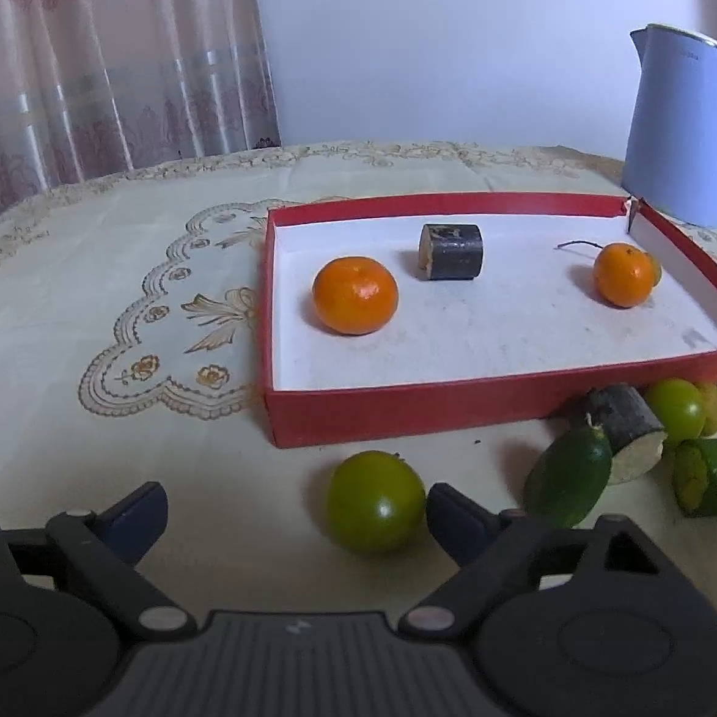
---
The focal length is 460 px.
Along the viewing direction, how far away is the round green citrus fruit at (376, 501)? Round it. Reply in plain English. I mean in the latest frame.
Looking through the camera, the round green citrus fruit at (376, 501) is about 14 cm away.
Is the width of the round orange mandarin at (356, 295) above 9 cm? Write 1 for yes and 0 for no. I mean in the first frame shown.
0
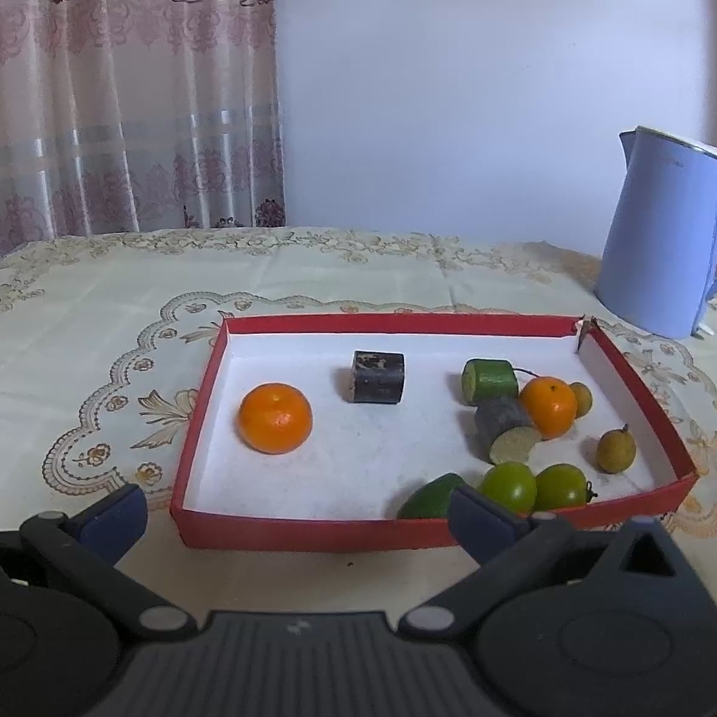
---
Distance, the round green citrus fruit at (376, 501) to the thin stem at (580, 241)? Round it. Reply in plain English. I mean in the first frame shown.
The real-world distance between the round green citrus fruit at (376, 501) and the thin stem at (580, 241) is approximately 29 cm.
